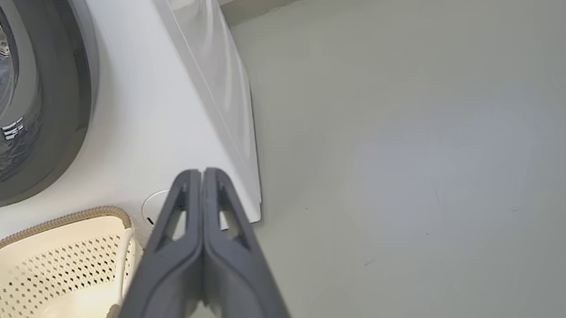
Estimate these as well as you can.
Question: what is distance of pixel (x=542, y=304) to the camera
Tell me briefly.
Answer: Roughly 484 millimetres from the viewpoint.

Question: Distance of pixel (x=391, y=130) relative to pixel (x=145, y=13)? Tell me briefly.
Answer: Roughly 433 millimetres.

Question: Depth-wise, pixel (x=277, y=206) or pixel (x=102, y=96): which comes first? Answer in a sentence.
Answer: That's pixel (x=102, y=96).

Question: What depth would a depth sensor at the camera report for pixel (x=145, y=13)? Answer in a sentence.
Answer: It's roughly 417 millimetres from the lens.

Question: what is distance of pixel (x=543, y=293) to the camera
Tell me briefly.
Answer: Roughly 492 millimetres from the viewpoint.

Question: How far back from the lens is pixel (x=391, y=130)? Tell me briefly.
Answer: Roughly 716 millimetres.

Question: If I'm looking through this camera, how far away is pixel (x=376, y=117)? Answer in a sentence.
Answer: It's roughly 747 millimetres from the lens.

